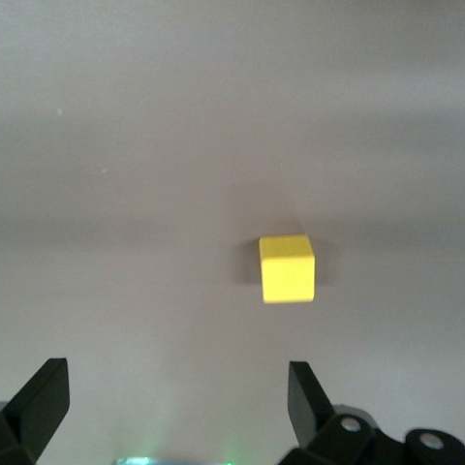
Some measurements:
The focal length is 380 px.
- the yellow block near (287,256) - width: 49 millimetres
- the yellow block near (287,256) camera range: 358 millimetres
